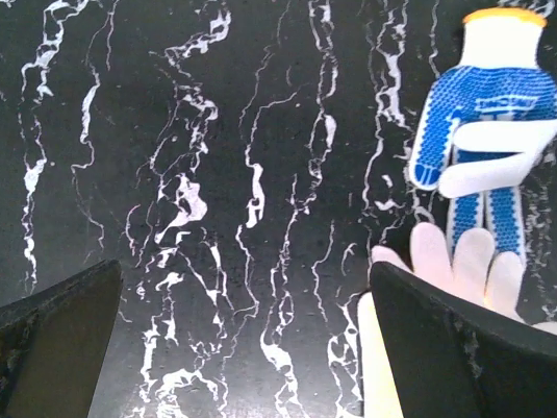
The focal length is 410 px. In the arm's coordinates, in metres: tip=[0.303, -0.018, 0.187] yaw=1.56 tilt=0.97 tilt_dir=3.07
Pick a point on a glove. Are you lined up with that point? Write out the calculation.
Glove: pixel (497, 107)
Going straight down, the gripper lands at: (226, 262)
Error right in the picture ~ 0.224 m
Error up in the picture ~ 0.129 m
Picture right, in the arm's axes = (cos(yaw), sin(yaw)) = (cos(1.56), sin(1.56)) = (0.011, 1.000)
Picture up, in the arm's axes = (-sin(yaw), cos(yaw)) = (-1.000, 0.011)
Move = error right * picture right + error up * picture up = 0.224 * (0.011, 1.000) + 0.129 * (-1.000, 0.011) = (-0.127, 0.225) m
Target = tip + move = (0.303, -0.018) + (-0.127, 0.225) = (0.176, 0.207) m
Distance to move = sqrt((-0.127)**2 + 0.225**2) = 0.258 m
Lined up (within 0.02 m)? 0.258 >= 0.02, so no
